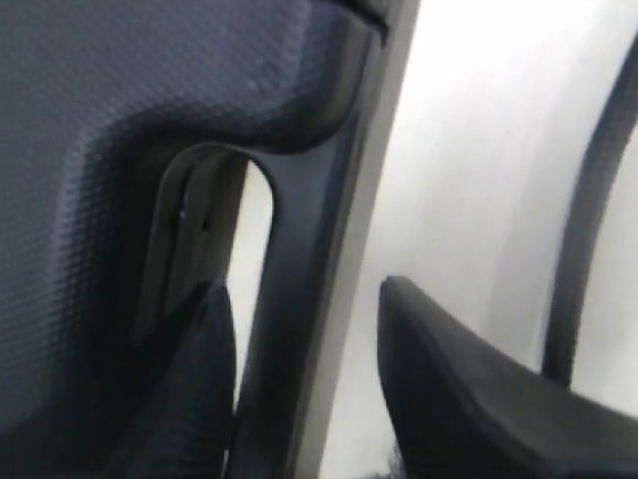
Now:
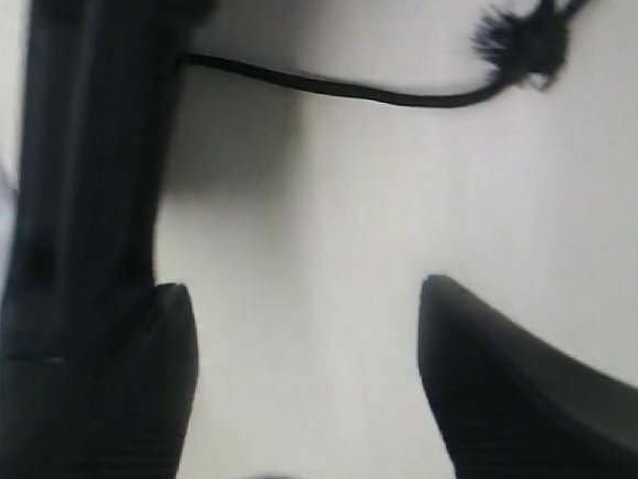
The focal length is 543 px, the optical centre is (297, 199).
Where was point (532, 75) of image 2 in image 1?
out of view
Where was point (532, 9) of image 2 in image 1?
out of view
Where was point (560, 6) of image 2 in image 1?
out of view
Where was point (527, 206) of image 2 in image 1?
out of view
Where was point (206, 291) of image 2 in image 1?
out of view
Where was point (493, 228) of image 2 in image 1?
out of view
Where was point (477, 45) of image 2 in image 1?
out of view
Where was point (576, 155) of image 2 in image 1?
out of view
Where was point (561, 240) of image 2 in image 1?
out of view
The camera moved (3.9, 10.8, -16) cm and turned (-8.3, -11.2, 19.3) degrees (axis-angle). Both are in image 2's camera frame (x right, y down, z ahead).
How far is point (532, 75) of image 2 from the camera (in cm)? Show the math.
Match in image 1: out of view, so can't triangulate
Depth: about 27.1 cm
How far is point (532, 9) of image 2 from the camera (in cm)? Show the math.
Match in image 1: out of view, so can't triangulate
Depth: about 26.1 cm
